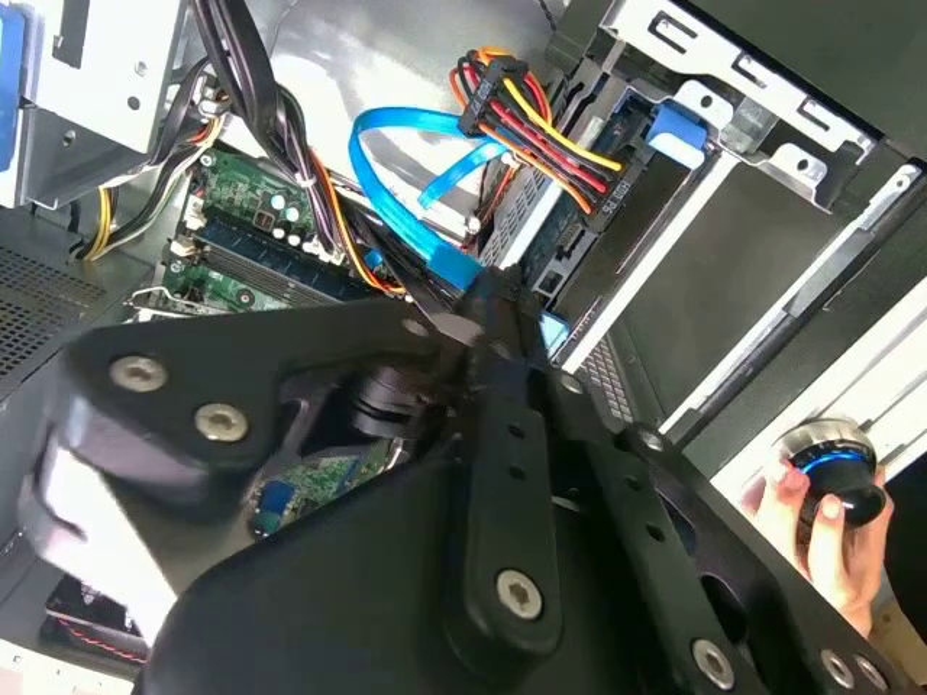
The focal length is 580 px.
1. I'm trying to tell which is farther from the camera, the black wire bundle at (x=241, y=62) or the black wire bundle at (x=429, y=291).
The black wire bundle at (x=429, y=291).
